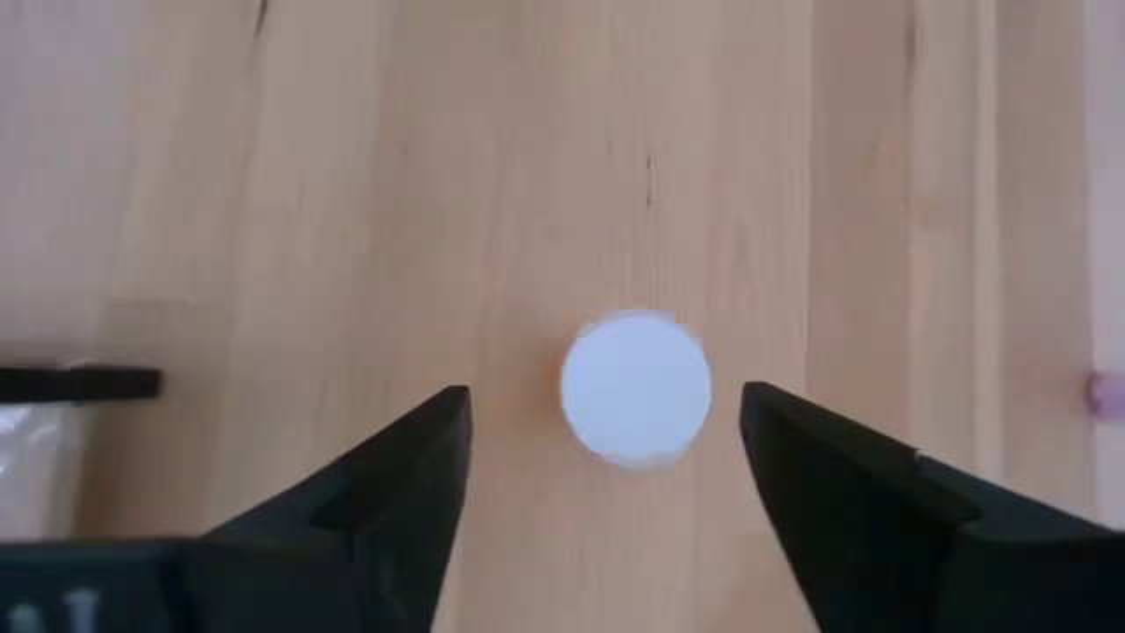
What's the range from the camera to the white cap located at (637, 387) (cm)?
17.0

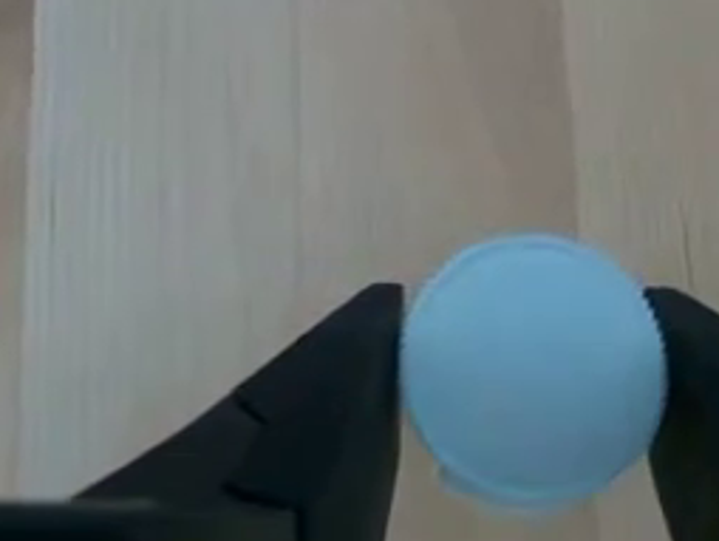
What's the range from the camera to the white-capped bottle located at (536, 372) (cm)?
9.0

